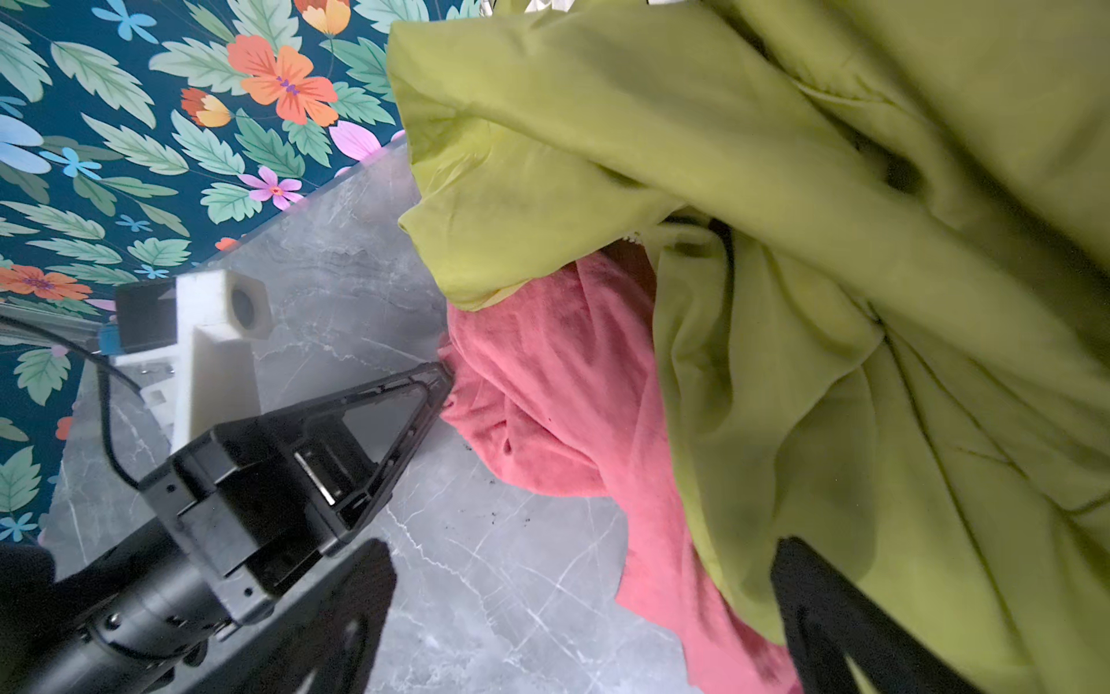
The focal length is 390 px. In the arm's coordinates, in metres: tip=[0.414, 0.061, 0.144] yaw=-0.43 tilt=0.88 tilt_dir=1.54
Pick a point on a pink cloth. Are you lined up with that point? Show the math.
Pink cloth: at (557, 398)
Going straight down, the gripper lands at: (650, 524)
Offset right in the picture ≈ -0.033 m
Offset up in the picture ≈ 0.048 m
Picture right, in the arm's axes = (cos(yaw), sin(yaw)) = (cos(-0.43), sin(-0.43)) = (0.909, -0.417)
Picture up, in the arm's axes = (-sin(yaw), cos(yaw)) = (0.417, 0.909)
Move = offset right × picture right + offset up × picture up = -0.033 × (0.909, -0.417) + 0.048 × (0.417, 0.909) = (-0.010, 0.057) m
New position = tip + move = (0.414, 0.061) + (-0.010, 0.057) = (0.404, 0.118) m
Distance to move = √((-0.010)² + 0.057²) = 0.058 m
Lined up (within 0.02 m)? 0.058 ≥ 0.02, so no
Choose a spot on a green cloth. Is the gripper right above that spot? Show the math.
Green cloth: at (954, 203)
Going straight down, the gripper lands at: (650, 524)
Offset right in the picture ≈ 0.104 m
Offset up in the picture ≈ 0.086 m
Picture right, in the arm's axes = (cos(yaw), sin(yaw)) = (cos(-0.43), sin(-0.43)) = (0.909, -0.417)
Picture up, in the arm's axes = (-sin(yaw), cos(yaw)) = (0.417, 0.909)
Move = offset right × picture right + offset up × picture up = 0.104 × (0.909, -0.417) + 0.086 × (0.417, 0.909) = (0.130, 0.035) m
New position = tip + move = (0.414, 0.061) + (0.130, 0.035) = (0.544, 0.096) m
Distance to move = √(0.130² + 0.035²) = 0.135 m
Lined up (within 0.02 m)? 0.135 ≥ 0.02, so no
